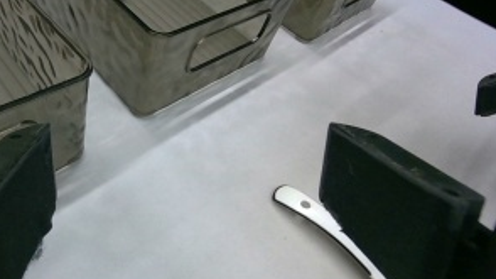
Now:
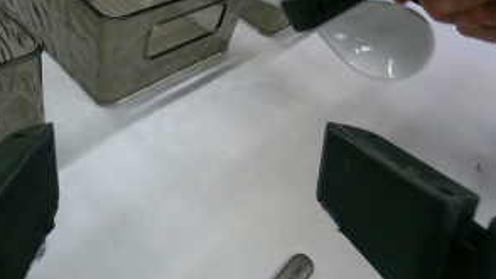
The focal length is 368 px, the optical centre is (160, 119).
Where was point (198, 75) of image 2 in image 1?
[234, 84]
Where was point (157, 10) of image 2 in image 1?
[206, 24]
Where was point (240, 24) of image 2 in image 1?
[279, 31]
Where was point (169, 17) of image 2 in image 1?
[215, 30]
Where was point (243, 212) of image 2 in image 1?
[284, 237]
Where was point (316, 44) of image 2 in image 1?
[353, 53]
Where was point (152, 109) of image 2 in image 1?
[189, 121]
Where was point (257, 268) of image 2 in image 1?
out of view
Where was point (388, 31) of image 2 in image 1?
moved
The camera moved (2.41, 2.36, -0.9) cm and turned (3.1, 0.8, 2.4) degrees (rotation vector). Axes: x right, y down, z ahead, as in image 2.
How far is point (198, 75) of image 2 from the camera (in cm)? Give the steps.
Same point in image 1: (234, 84)
Lens distortion: small
Corrected for the turn = (234, 84) rotated by (-3.1, -0.8, -2.4) degrees = (227, 101)
Parallax in x = 227 − 198 = 29 px
Pixels from centre = 227 − 160 = 67 px
Depth = (focal length × move right − pixels from centre × move ahead) ÷ parallax = (368 × 2.41 − 67 × (-0.9)) ÷ 29 = (886.88 − (-60.3)) ÷ 29 = 947.18 ÷ 29 = 32.7 cm
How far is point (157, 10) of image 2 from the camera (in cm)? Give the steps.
Same point in image 1: (206, 24)
Lens distortion: small
Corrected for the turn = (206, 24) rotated by (-3.1, -0.8, -2.4) degrees = (197, 43)
Parallax in x = 197 − 157 = 40 px
Pixels from centre = 197 − 160 = 37 px
Depth = (focal length × move right − pixels from centre × move ahead) ÷ parallax = (368 × 2.41 − 37 × (-0.9)) ÷ 40 = (886.88 − (-33.3)) ÷ 40 = 920.18 ÷ 40 = 23.0 cm
